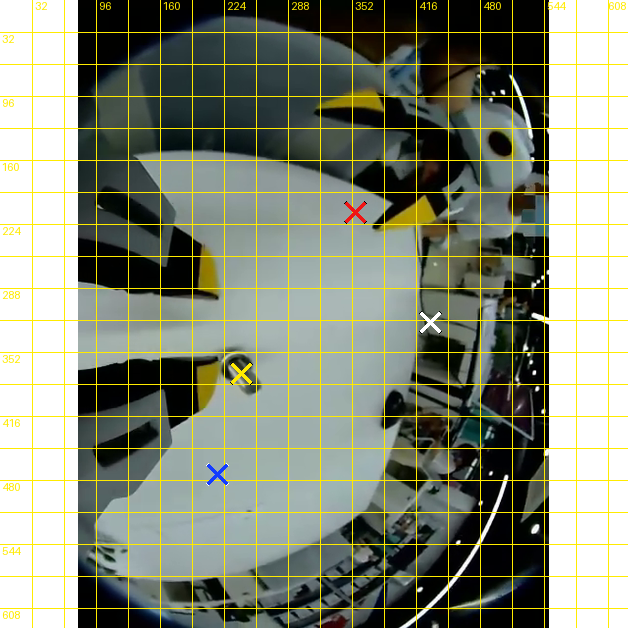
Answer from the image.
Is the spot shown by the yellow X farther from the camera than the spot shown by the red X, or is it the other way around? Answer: The spot shown by the red X.
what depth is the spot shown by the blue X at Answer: 22.9 centimeters.
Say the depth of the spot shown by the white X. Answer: 192.5 centimeters.
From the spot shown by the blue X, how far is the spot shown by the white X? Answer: 221.9 centimeters.
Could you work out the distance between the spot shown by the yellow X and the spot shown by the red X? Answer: 28.4 centimeters.
